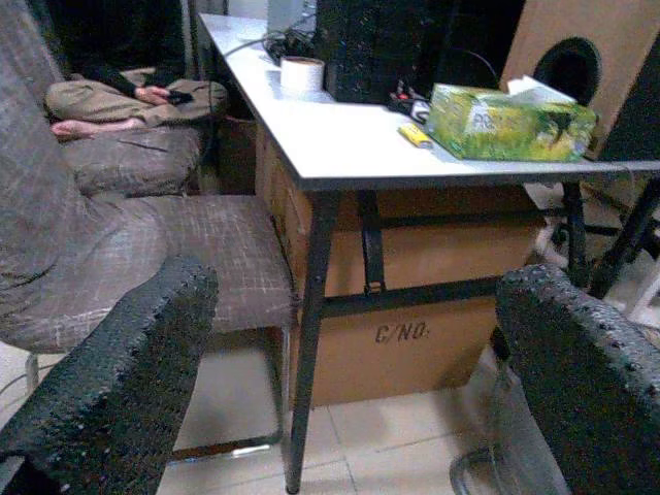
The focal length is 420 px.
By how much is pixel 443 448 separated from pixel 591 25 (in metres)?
0.864

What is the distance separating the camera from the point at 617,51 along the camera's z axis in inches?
20.08

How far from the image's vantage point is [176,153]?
1.131 metres

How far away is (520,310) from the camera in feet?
0.299

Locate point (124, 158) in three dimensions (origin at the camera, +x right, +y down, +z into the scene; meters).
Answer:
(-0.539, -0.224, 1.080)

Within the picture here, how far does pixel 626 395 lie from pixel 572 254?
84.1 cm

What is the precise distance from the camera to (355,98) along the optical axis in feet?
2.291

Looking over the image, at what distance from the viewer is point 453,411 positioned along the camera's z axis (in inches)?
40.75

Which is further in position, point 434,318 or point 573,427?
point 434,318

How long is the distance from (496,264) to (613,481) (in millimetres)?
816

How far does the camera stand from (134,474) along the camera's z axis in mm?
66

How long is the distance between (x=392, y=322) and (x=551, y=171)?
43.0 cm

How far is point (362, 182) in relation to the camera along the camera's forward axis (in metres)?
0.473

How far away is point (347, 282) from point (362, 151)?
26.2cm

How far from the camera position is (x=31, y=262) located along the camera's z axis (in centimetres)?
62.0

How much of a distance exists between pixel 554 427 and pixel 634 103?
22.91 inches

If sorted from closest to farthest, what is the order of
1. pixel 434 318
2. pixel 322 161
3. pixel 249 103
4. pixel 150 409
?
pixel 150 409, pixel 322 161, pixel 249 103, pixel 434 318

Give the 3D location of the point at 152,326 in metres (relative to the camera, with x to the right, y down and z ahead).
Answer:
(-0.030, 0.014, 0.069)

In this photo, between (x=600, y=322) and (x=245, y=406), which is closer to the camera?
(x=600, y=322)

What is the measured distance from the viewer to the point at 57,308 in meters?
0.618

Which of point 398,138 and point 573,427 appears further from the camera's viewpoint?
point 398,138

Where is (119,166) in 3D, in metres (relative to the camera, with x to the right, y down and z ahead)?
(-0.533, -0.195, 1.041)

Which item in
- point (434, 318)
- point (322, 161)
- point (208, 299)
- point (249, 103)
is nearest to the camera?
point (208, 299)
